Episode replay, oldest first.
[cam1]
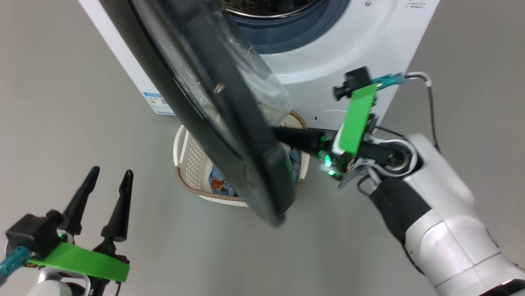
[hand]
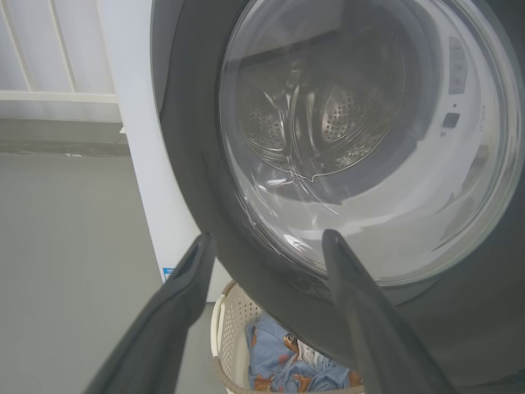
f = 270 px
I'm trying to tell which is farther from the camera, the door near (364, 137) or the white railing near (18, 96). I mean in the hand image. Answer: That would be the white railing.
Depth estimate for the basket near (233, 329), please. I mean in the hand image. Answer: It's about 0.518 m away.
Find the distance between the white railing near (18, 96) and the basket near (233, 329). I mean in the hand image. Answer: 1.253 m or so.
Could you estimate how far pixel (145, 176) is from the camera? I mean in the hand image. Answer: Somewhere near 0.426 m.
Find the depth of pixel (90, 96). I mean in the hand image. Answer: 1.083 m, roughly.
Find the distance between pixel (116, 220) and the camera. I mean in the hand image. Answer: 0.835 m, roughly.
